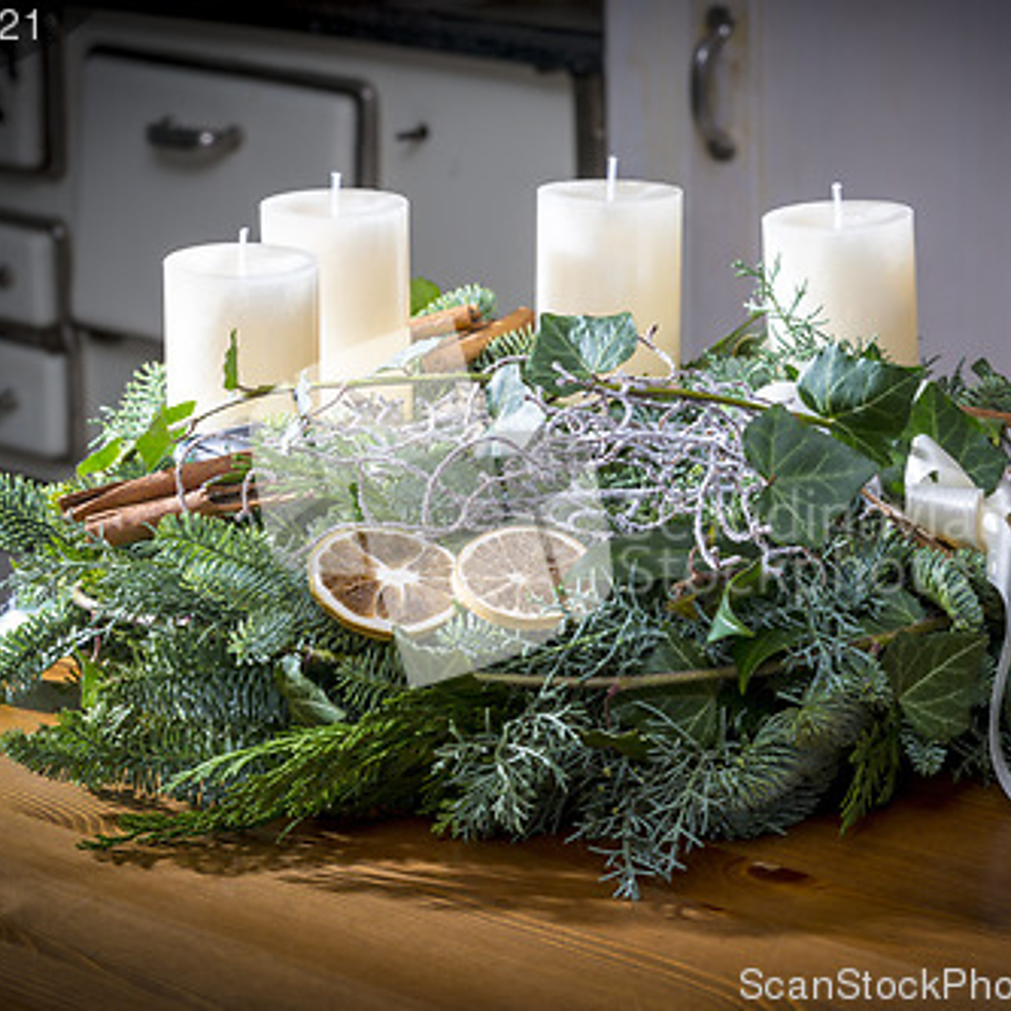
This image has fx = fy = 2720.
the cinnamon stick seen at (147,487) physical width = 11 mm
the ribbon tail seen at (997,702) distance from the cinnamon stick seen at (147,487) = 372 mm
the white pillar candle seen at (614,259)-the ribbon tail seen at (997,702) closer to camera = the ribbon tail
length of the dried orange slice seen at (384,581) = 59 mm
